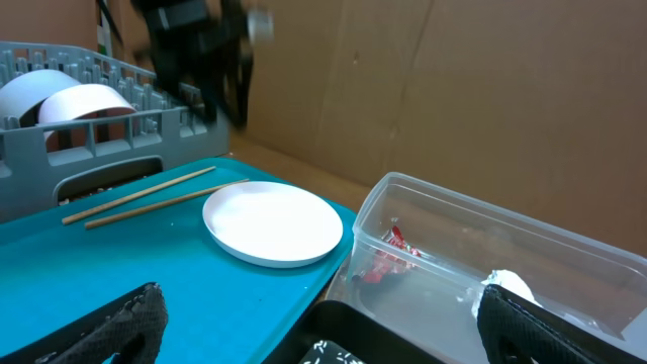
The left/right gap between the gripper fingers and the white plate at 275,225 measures 2.5 inches to the left.
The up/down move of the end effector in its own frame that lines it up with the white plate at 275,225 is 6.7 inches down.
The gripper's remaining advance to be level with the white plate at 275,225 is 12.1 inches.
